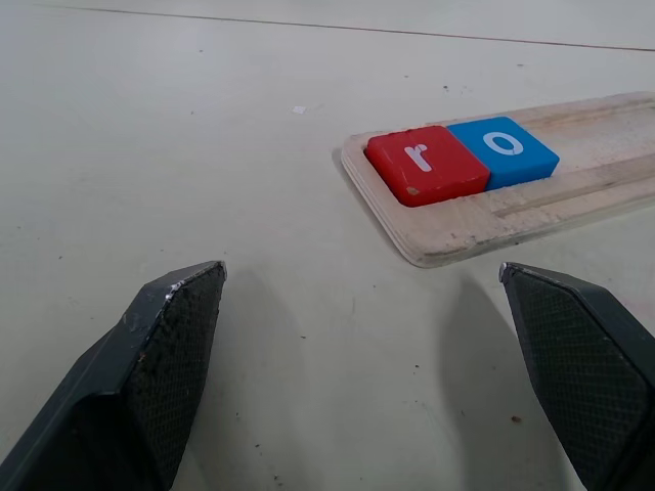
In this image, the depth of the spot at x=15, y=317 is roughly 9.7 cm.
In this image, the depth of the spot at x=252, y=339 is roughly 9.9 cm.
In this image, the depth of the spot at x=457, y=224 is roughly 12.6 cm.
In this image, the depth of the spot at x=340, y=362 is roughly 9.7 cm.
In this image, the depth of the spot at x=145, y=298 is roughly 7.3 cm.
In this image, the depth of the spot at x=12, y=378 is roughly 8.7 cm.
